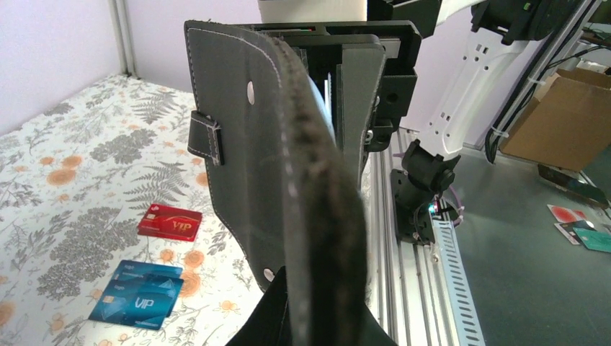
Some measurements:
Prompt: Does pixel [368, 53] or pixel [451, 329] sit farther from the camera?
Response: pixel [451, 329]

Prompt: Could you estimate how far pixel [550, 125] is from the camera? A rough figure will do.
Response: roughly 79 cm

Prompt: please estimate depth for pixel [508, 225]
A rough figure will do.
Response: roughly 64 cm

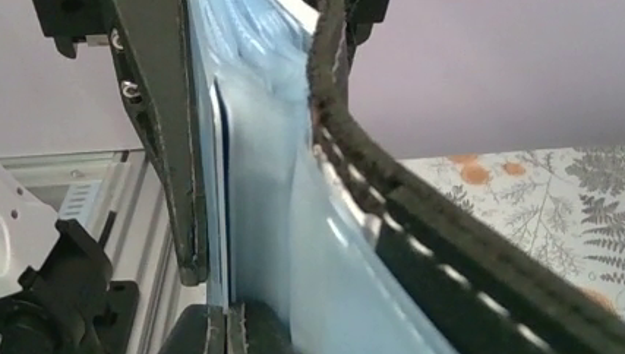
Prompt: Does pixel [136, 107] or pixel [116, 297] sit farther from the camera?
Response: pixel [116, 297]

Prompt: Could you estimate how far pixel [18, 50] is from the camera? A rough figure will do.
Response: roughly 66 cm

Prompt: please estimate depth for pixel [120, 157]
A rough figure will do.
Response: roughly 74 cm

